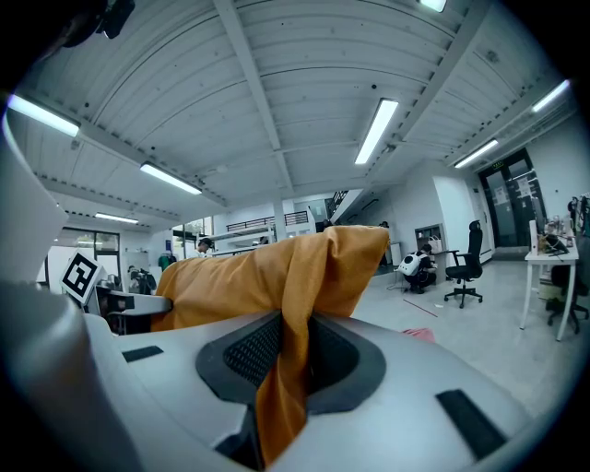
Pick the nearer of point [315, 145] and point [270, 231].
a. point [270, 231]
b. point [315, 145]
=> b. point [315, 145]
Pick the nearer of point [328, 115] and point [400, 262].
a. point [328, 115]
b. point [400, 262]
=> a. point [328, 115]
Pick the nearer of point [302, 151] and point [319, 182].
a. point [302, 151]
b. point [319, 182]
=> a. point [302, 151]
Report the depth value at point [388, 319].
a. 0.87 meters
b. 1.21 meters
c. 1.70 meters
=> c. 1.70 meters
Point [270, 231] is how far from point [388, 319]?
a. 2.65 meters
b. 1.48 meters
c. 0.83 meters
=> a. 2.65 meters
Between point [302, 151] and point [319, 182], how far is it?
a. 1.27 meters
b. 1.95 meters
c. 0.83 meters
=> a. 1.27 meters
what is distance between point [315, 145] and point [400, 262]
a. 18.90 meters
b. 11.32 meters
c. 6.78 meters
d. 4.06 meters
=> d. 4.06 meters
